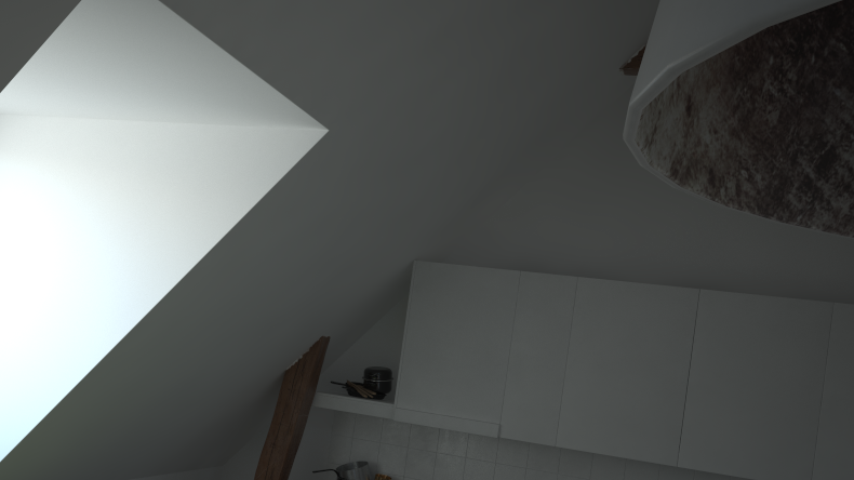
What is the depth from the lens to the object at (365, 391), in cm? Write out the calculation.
Edges: (341, 387), (389, 388)
True span parallel to the image plane ~ 28.4 cm
Span in the image = sqrt((389 - 341)**2 + (388 - 387)**2) = 48 px
Focal length ~ 960 px
Depth = focal length * true span / span in the image = 960 * 28.4 / 48 = 568.0 cm
